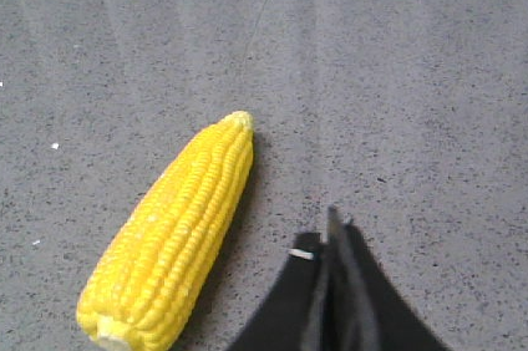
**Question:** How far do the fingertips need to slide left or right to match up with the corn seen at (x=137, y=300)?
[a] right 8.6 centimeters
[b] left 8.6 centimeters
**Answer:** [b]

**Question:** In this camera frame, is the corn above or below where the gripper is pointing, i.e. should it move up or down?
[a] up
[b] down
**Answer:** [b]

